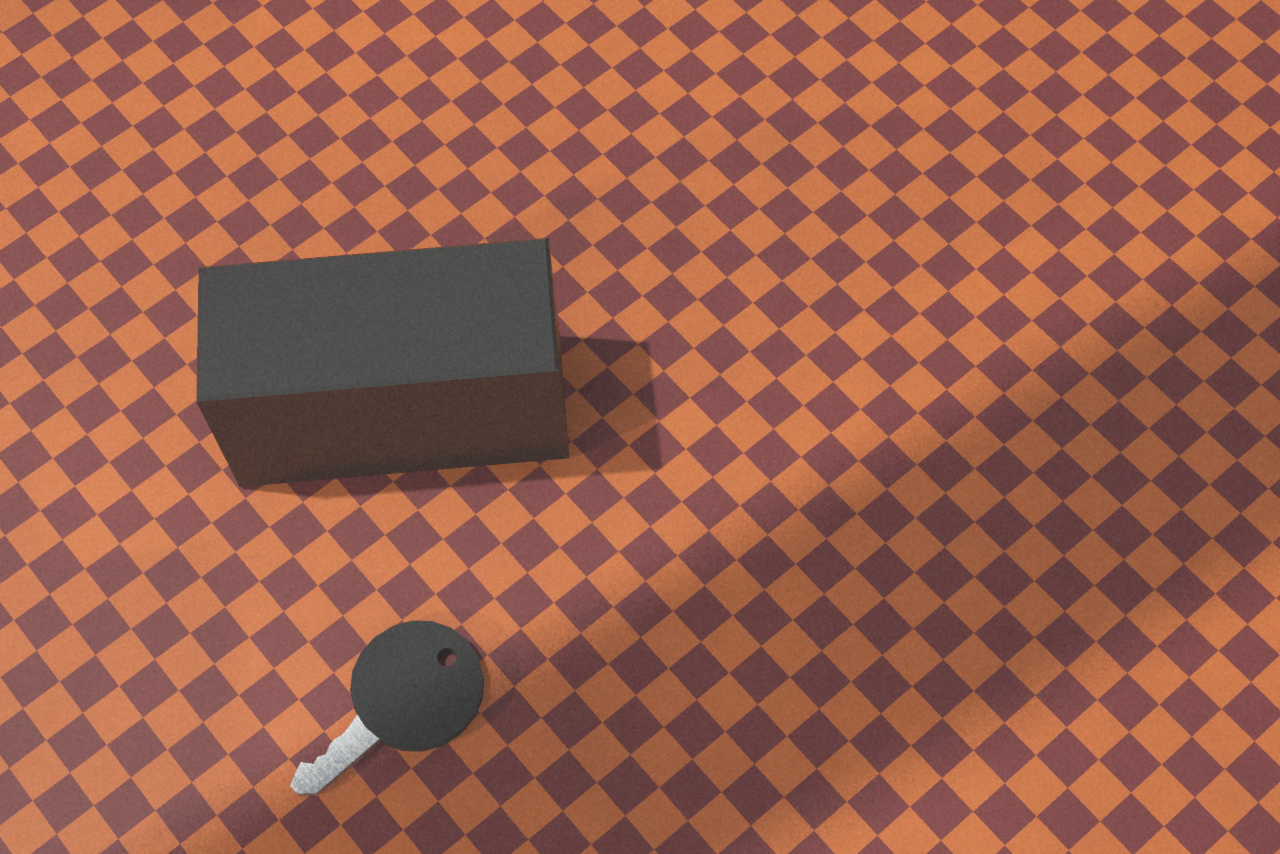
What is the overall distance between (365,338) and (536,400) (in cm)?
3.7

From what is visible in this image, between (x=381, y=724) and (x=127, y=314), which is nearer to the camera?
(x=381, y=724)

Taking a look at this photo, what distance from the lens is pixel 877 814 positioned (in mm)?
375

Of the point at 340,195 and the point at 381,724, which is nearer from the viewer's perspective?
the point at 381,724

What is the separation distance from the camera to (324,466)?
15.81 inches

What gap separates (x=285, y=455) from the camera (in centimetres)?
39.5

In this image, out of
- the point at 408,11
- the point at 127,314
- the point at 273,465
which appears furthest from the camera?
the point at 408,11

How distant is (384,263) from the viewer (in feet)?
1.25

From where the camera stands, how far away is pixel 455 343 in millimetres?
374

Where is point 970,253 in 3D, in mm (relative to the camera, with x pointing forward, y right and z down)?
(431, 76, -40)

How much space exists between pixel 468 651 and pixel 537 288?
0.08 m

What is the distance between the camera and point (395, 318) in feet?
1.24

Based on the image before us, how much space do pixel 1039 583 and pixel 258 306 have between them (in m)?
0.17

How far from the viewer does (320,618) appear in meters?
0.40

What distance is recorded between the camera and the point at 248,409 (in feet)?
1.23

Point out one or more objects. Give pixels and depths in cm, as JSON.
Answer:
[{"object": "key", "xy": [402, 699], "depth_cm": 38.3}]

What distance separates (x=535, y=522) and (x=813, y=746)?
76 mm

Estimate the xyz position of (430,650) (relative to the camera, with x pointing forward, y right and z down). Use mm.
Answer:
(388, -43, 46)
